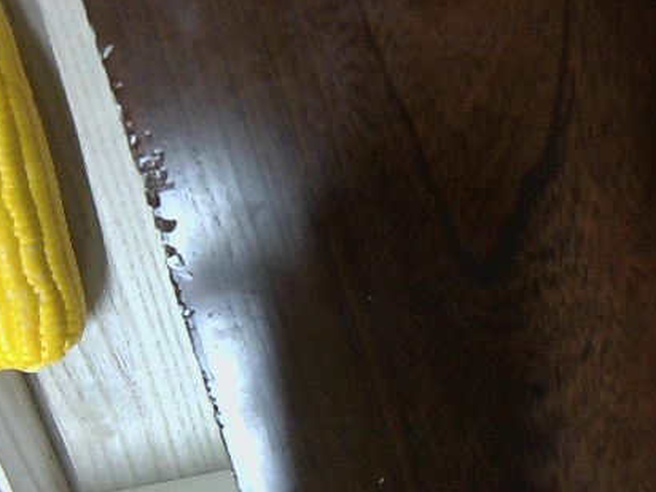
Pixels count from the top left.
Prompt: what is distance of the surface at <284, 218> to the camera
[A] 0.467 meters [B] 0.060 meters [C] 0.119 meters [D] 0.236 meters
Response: [D]

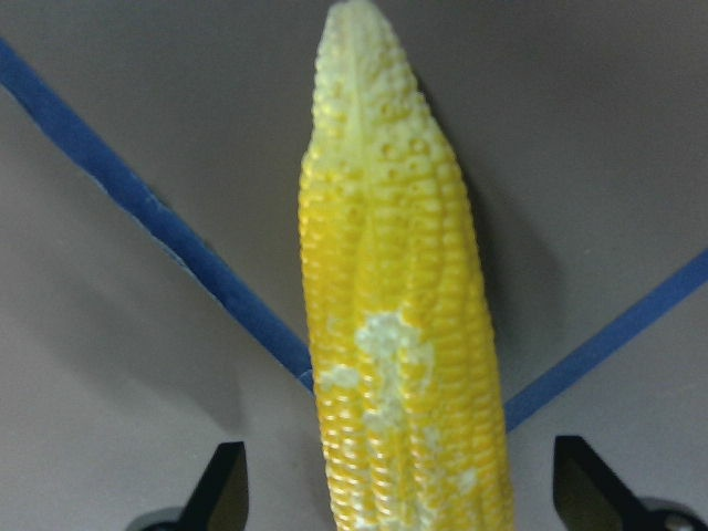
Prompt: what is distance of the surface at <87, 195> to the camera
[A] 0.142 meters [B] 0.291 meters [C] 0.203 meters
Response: [A]

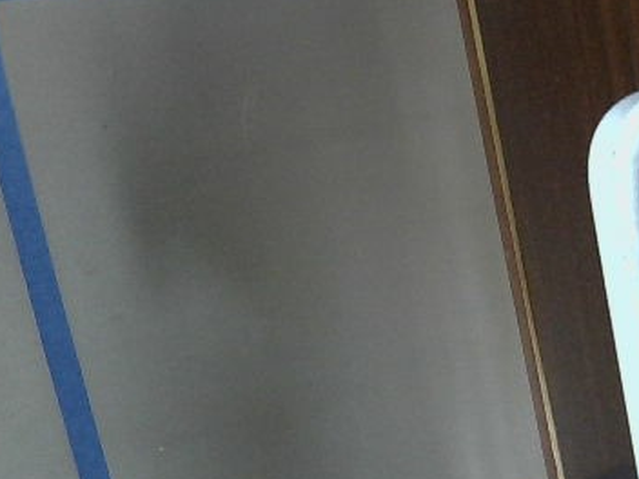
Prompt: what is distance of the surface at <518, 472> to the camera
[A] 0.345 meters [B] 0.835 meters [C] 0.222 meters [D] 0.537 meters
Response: [A]

